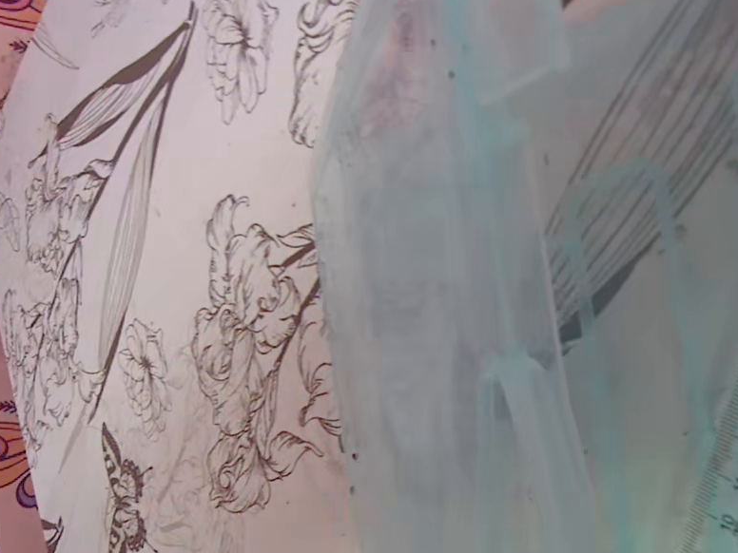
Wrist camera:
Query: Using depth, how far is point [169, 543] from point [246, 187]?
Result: Somewhere around 19.1 centimetres.
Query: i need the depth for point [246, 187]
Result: That's 31.7 centimetres.
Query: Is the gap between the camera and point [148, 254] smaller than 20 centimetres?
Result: No
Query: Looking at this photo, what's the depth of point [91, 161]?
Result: 43.9 centimetres.
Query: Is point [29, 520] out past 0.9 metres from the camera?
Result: No
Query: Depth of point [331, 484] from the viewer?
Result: 26.6 centimetres from the camera.
